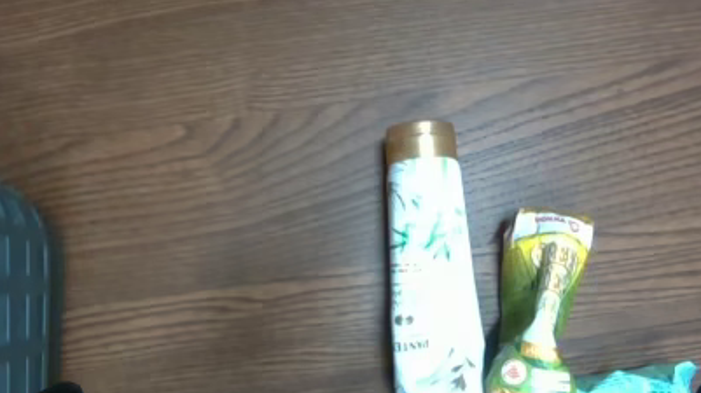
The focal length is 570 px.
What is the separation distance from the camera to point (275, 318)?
1.320 ft

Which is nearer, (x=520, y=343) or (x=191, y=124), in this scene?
(x=520, y=343)

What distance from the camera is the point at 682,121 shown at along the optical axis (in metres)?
0.418

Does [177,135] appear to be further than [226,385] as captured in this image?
Yes

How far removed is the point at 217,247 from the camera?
0.412 m

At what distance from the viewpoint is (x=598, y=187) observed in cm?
41.1

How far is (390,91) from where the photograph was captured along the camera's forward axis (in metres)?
0.427

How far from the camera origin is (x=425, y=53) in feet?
1.413

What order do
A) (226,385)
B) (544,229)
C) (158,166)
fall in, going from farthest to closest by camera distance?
(158,166) → (226,385) → (544,229)

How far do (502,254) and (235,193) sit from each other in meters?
0.199

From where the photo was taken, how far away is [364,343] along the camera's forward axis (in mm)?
398

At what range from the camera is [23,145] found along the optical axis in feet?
1.400

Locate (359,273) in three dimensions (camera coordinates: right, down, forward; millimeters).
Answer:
(6, 55, 406)

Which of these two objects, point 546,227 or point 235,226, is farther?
point 235,226

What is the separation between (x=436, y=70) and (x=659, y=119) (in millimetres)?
173

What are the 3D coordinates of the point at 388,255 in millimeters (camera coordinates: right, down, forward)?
(28, 43, 407)

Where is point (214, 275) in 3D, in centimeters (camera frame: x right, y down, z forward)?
(-9.7, 5.6, 40.8)

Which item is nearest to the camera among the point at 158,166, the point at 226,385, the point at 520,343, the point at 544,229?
the point at 520,343

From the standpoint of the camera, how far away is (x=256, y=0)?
1.445ft

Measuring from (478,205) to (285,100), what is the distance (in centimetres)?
16.2

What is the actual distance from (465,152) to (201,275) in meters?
0.211

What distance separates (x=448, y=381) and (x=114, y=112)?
305 millimetres

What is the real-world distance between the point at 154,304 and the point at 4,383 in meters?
0.106
